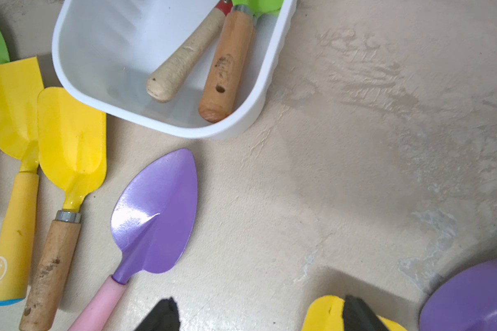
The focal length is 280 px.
Suppose someone mistakenly exchanged the positions of the purple shovel located at (495, 316) and the yellow shovel located at (72, 125). Would the yellow shovel located at (72, 125) end up on the left or right of the purple shovel located at (495, 316) from this camera's view? -> Right.
If this photo were flipped horizontally, which side of the purple shovel located at (495, 316) would the yellow shovel located at (72, 125) appear on, left or right? -> Right.
If objects in the photo were listed from top to bottom, which of the purple shovel located at (495, 316) or the yellow shovel located at (72, 125) would come earlier? -> The yellow shovel.
Scanning this photo from bottom to top, which of the yellow shovel located at (72, 125) or the purple shovel located at (495, 316) do you reach last? -> The yellow shovel.
